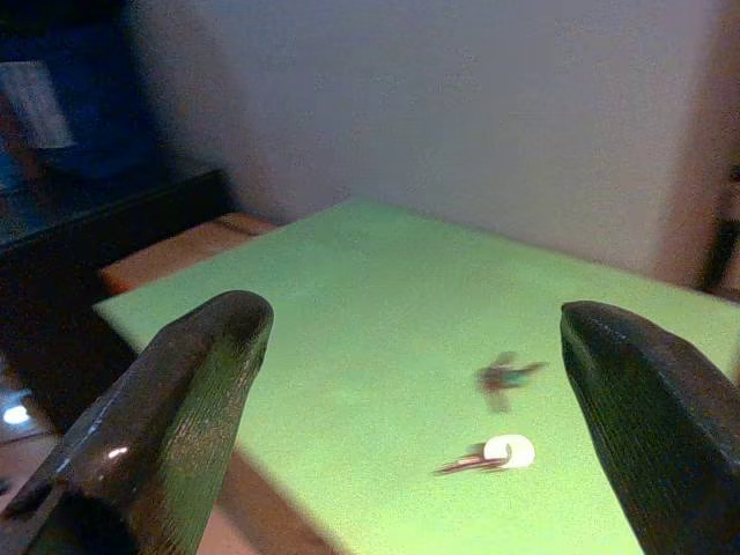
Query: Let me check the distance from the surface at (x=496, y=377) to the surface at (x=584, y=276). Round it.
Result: 21 cm
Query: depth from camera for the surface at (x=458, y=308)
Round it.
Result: 52 cm
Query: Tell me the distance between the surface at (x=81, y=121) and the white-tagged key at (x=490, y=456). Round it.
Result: 104 cm
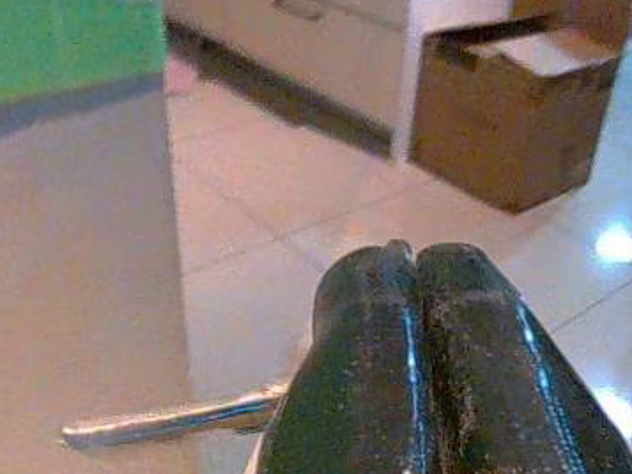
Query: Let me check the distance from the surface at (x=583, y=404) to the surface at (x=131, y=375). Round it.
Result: 63 cm
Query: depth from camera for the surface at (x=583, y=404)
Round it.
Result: 6 cm
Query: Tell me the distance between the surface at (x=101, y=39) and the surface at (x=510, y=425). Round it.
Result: 48 cm
